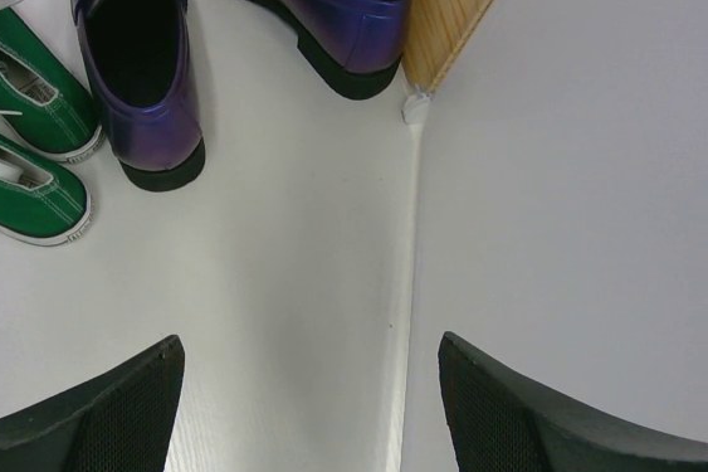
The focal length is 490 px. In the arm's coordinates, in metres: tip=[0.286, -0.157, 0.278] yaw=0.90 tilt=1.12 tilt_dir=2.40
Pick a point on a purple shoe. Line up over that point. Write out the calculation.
Purple shoe: pixel (131, 19)
Where the gripper would land: (265, 381)
Offset right in the image ≈ -0.112 m
Offset up in the image ≈ 0.271 m
Image right, in the arm's axes = (cos(yaw), sin(yaw)) = (cos(0.90), sin(0.90)) = (0.622, 0.783)
Image up, in the arm's axes = (-sin(yaw), cos(yaw)) = (-0.783, 0.622)
Move = offset right · image right + offset up · image up = -0.112 · (0.622, 0.783) + 0.271 · (-0.783, 0.622) = (-0.282, 0.081) m
Target = tip + move = (0.286, -0.157) + (-0.282, 0.081) = (0.004, -0.076) m
Length of the move = √((-0.282)² + 0.081²) = 0.293 m
Lined up before the move (within 0.02 m)? 0.293 ≥ 0.02, so no
